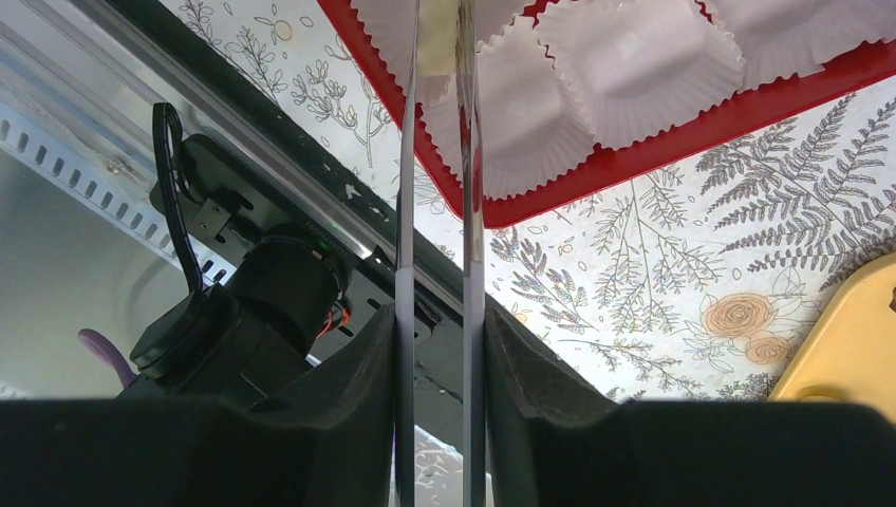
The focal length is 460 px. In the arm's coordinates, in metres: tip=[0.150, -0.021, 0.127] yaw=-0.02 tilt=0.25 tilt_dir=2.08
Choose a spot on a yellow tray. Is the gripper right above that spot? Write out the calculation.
Yellow tray: pixel (841, 370)
Going straight down, the gripper lands at: (465, 204)
Gap right in the image ≈ 0.249 m
Gap up in the image ≈ -0.133 m
Image right, in the arm's axes = (cos(yaw), sin(yaw)) = (cos(-0.02), sin(-0.02)) = (1.000, -0.020)
Image up, in the arm's axes = (-sin(yaw), cos(yaw)) = (0.020, 1.000)
Move = gap right × image right + gap up × image up = 0.249 × (1.000, -0.020) + (-0.133) × (0.020, 1.000) = (0.246, -0.138) m
New position = tip + move = (0.150, -0.021) + (0.246, -0.138) = (0.396, -0.159) m
Distance to move = √(0.246² + (-0.138)²) = 0.282 m
Lined up (within 0.02 m)? 0.282 ≥ 0.02, so no
